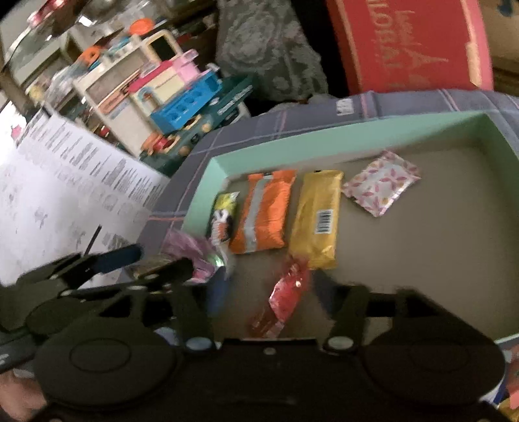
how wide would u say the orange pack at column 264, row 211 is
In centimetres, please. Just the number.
5.6

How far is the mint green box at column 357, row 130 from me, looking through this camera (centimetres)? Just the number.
25.8

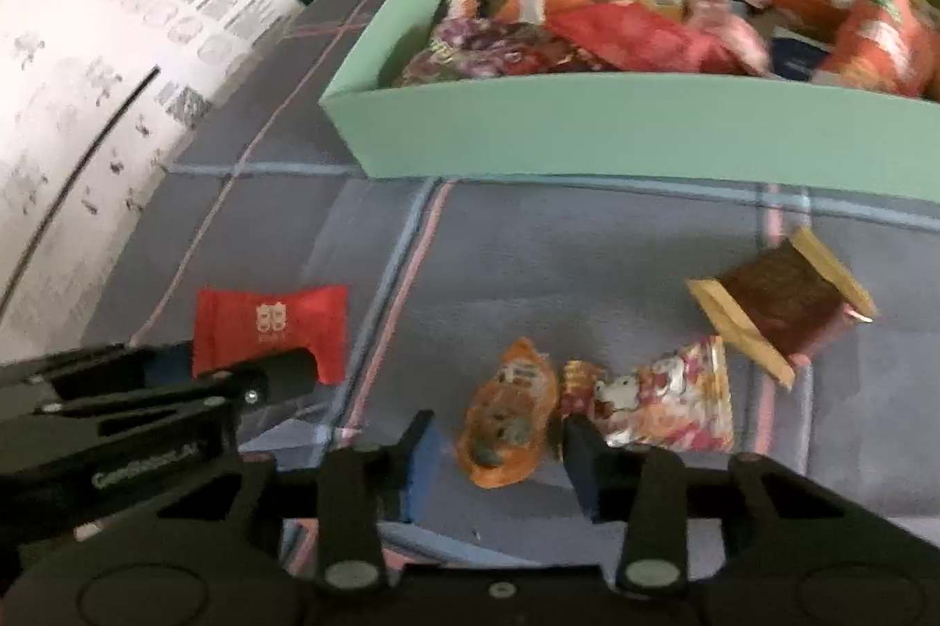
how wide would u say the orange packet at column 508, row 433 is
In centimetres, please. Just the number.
2.4

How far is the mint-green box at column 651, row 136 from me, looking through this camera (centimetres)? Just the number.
19.7

